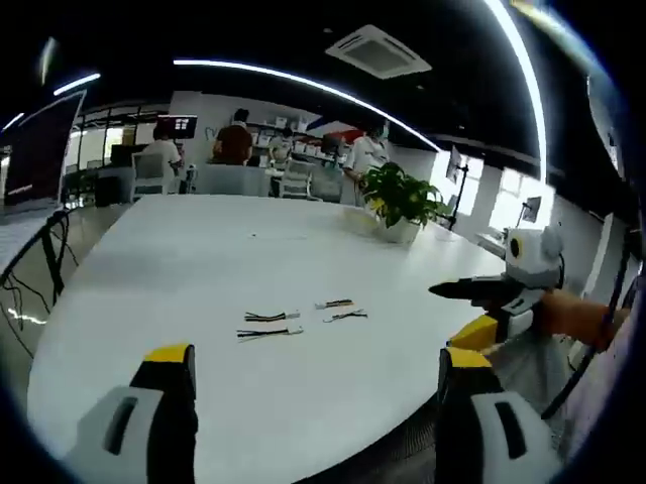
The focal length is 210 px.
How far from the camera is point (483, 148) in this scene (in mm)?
4096

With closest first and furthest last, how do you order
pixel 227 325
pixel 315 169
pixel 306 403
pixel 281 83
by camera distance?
pixel 306 403
pixel 227 325
pixel 315 169
pixel 281 83

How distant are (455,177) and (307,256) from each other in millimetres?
2239

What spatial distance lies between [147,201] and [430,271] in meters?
1.221

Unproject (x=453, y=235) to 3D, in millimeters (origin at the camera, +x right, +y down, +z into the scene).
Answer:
(1082, -119, 1505)

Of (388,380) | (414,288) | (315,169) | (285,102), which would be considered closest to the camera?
(388,380)

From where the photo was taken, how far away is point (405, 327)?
36.9cm

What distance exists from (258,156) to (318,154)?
1.634 m

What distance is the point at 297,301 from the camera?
38.2 cm

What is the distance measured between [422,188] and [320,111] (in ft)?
19.498

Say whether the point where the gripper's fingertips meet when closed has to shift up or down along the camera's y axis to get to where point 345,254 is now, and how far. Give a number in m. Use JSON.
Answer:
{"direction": "up", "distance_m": 0.036}

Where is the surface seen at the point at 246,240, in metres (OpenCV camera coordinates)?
(-0.211, -0.027, 0.576)

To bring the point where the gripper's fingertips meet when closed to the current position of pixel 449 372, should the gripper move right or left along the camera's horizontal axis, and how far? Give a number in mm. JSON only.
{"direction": "right", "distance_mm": 62}

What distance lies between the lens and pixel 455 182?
200.4 cm

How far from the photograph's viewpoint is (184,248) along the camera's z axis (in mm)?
451

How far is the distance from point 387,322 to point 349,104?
20.013 feet

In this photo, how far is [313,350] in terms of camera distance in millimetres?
284

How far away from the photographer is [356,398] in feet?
0.709

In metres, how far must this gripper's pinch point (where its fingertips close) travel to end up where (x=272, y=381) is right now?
0.156

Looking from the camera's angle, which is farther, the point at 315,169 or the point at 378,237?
the point at 315,169

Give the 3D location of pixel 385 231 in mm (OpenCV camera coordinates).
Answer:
(262, -77, 855)

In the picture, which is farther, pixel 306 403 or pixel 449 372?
pixel 306 403

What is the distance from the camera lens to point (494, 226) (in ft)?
13.496

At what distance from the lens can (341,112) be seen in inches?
206.82

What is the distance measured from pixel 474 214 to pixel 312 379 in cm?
611.3

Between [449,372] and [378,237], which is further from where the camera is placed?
[378,237]

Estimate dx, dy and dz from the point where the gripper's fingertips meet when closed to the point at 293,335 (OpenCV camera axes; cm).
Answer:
(-4.0, 7.8, 17.8)
